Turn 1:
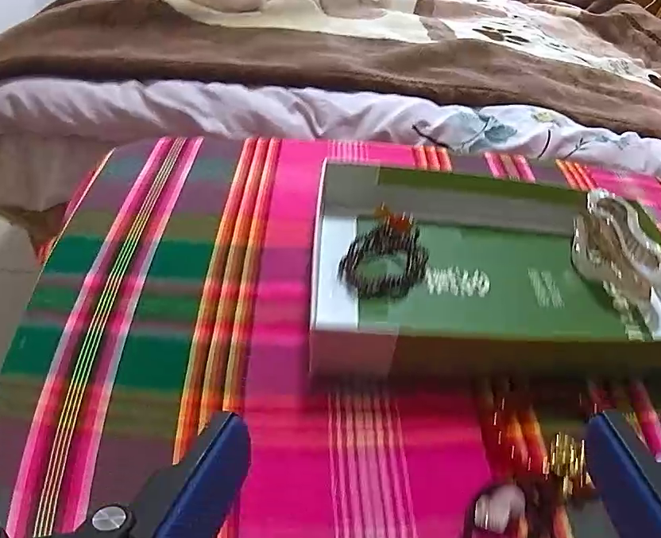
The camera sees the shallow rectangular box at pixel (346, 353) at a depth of 218 millimeters.
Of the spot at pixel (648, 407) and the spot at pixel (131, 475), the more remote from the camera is the spot at pixel (648, 407).
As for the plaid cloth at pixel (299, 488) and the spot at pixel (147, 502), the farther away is the plaid cloth at pixel (299, 488).
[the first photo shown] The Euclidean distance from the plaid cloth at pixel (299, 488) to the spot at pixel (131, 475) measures 74 millimeters.
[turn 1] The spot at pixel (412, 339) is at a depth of 211 millimeters.
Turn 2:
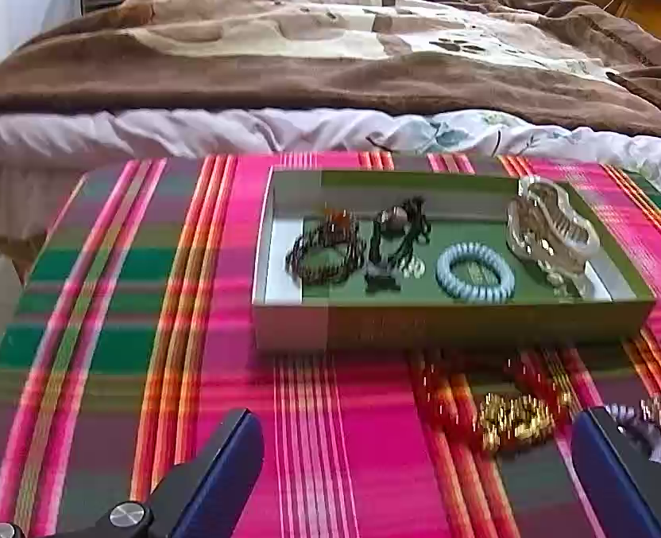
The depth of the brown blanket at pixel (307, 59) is 831 millimeters.
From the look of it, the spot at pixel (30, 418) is 216 millimeters from the camera.
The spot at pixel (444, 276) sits 304 millimeters from the camera.
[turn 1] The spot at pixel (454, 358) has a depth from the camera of 219 millimeters.
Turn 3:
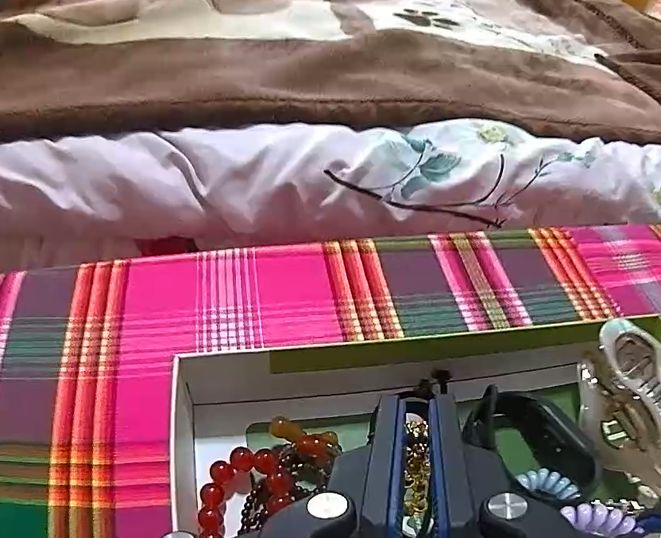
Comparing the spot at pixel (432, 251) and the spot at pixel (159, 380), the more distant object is the spot at pixel (432, 251).
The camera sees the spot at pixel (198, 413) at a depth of 197 millimeters.
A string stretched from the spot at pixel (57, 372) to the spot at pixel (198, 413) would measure 76 millimeters.
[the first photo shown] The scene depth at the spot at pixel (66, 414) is 202 millimeters.
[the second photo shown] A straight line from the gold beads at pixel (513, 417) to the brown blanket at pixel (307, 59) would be 768 millimeters long.
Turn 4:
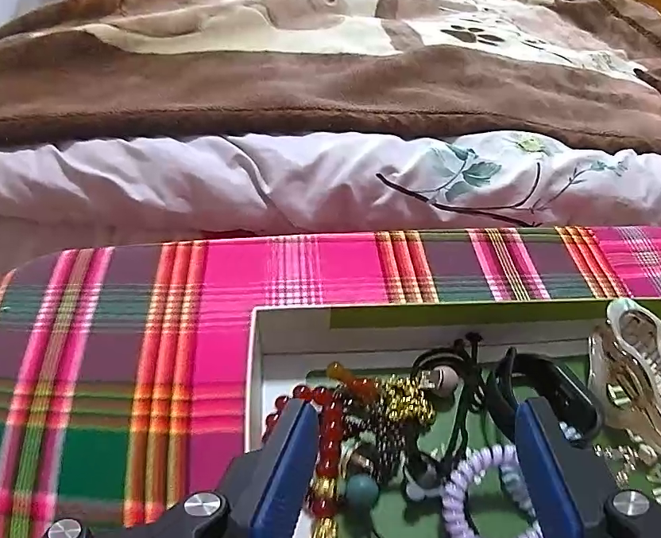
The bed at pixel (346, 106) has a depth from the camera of 563 millimeters.
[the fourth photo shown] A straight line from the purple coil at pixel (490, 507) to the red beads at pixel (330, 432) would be 80 millimeters long.
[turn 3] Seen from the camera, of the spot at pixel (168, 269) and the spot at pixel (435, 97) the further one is the spot at pixel (435, 97).
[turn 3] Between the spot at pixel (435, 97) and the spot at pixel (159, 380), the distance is 474 millimeters.
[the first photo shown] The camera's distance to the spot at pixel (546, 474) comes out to 189 millimeters.
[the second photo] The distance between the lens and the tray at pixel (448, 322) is 251 millimeters.
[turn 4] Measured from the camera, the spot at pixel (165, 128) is 502 millimeters away.
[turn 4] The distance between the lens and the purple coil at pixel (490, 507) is 192 millimeters.
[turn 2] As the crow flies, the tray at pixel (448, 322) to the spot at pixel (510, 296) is 71 millimeters.
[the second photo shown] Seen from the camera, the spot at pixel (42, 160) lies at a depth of 565 millimeters.
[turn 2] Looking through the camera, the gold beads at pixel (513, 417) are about 226 millimeters away.
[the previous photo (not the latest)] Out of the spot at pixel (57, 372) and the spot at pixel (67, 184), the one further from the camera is the spot at pixel (67, 184).
